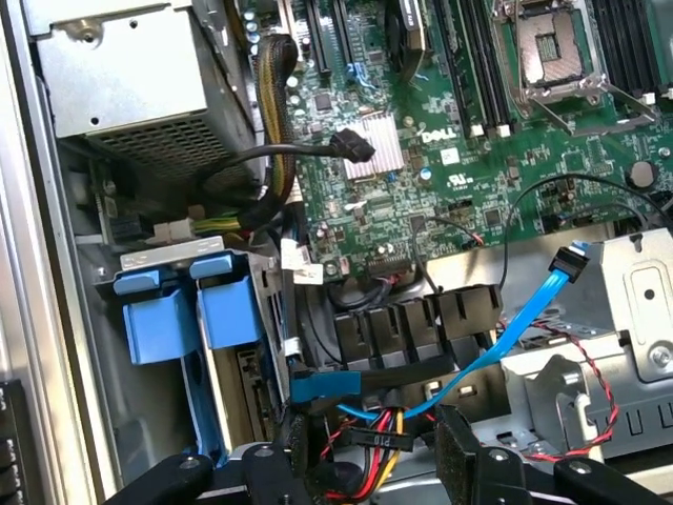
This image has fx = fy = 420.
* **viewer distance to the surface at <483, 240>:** 32.2 cm
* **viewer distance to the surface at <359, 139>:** 25.7 cm
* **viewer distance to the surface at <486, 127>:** 30.6 cm
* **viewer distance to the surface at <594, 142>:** 32.7 cm
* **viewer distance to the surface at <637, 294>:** 23.9 cm
